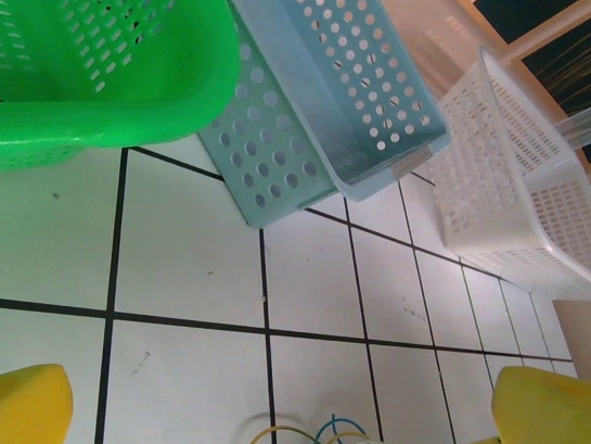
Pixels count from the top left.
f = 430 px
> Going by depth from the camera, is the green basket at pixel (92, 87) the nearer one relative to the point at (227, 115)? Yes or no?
Yes
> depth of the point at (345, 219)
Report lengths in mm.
Approx. 373 mm
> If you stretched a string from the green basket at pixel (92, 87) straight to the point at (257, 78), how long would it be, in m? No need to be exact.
Approx. 0.09 m
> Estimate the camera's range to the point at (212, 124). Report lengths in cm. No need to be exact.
Approx. 27 cm
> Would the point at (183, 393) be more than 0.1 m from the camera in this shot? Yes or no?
Yes
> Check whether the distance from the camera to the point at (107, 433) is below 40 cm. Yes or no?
Yes
